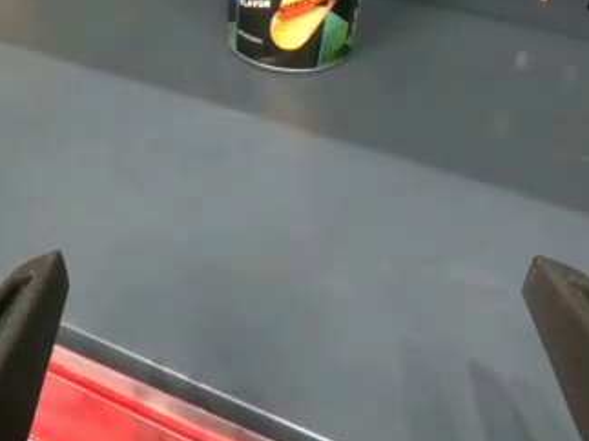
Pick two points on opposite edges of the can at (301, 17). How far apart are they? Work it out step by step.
Actual size ≈ 6.0 cm
Opposite edges: (228, 17), (354, 17)
Size in the image = 354 − 228 = 126 px
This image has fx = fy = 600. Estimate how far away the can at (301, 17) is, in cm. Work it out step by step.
Distance from the camera = focal length × actual size ÷ size in the image = 600 × 6.0 ÷ 126 = 28.6 cm
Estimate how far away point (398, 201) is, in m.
0.227
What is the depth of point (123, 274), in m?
0.205
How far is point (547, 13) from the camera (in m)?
0.311
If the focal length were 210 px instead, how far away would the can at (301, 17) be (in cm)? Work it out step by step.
Distance from the camera = focal length × actual size ÷ size in the image = 210 × 6.0 ÷ 126 = 10.0 cm
